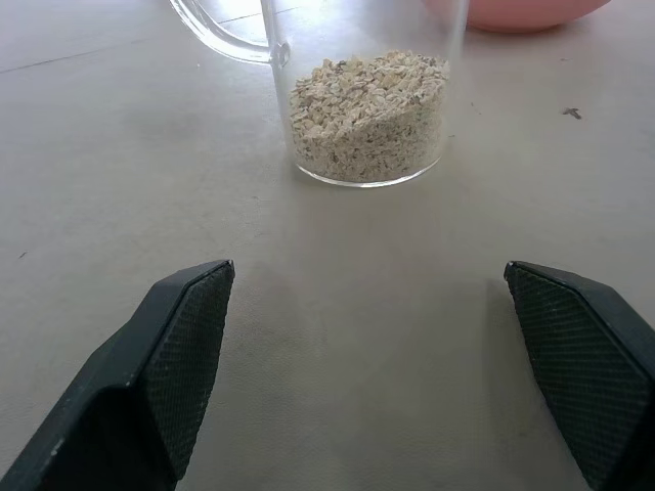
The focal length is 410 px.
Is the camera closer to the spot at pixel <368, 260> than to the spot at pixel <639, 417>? Nope
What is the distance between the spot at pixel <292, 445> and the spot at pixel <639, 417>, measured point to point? The spot at pixel <639, 417> lies at a distance from the spot at pixel <292, 445> of about 6.3 centimetres.
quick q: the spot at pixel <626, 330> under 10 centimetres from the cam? Yep
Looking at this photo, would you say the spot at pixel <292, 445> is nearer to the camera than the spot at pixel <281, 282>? Yep
